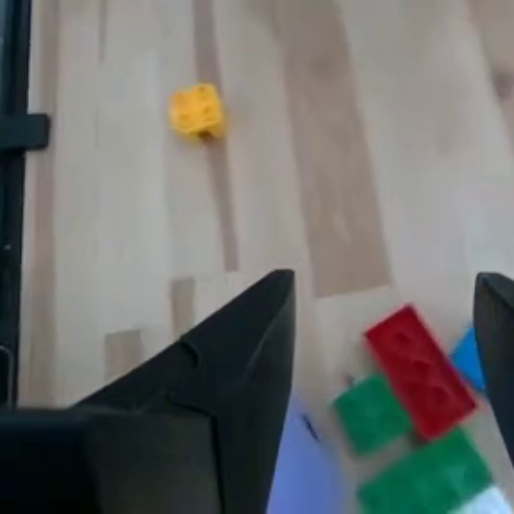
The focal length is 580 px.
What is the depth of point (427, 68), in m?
0.388
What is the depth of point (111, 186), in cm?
38.3
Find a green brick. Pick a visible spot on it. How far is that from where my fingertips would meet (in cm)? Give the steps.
Where the fingertips would meet: pixel (389, 293), depth ≈ 10.9 cm
Green brick: pixel (370, 409), depth ≈ 30.1 cm
Forward = object depth − fingertip depth = 30.1 − 10.9 = 19.2 cm
Right of the fingertips ≈ 0.9 cm
Down from the fingertips ≈ 9.3 cm
Distance = √(forward² + right² + down²) = √(19.2² + 0.9² + 9.3²) = 21.4 cm
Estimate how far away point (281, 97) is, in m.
0.393
